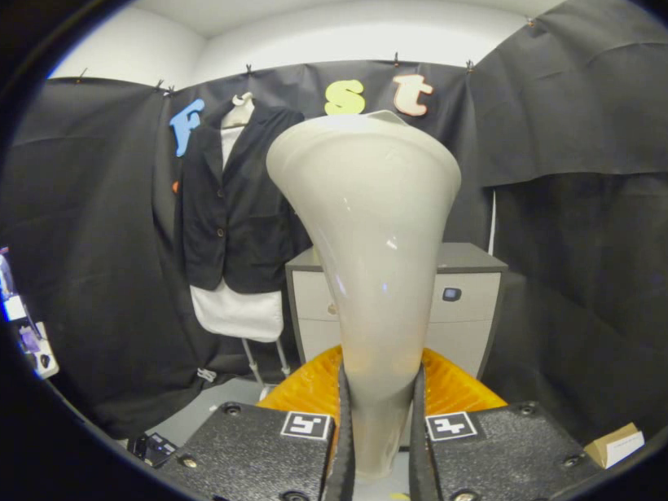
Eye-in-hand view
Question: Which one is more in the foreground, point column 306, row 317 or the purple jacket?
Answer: not visible

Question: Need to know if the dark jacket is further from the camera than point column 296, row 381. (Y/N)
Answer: Y

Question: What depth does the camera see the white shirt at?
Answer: 69.3 cm

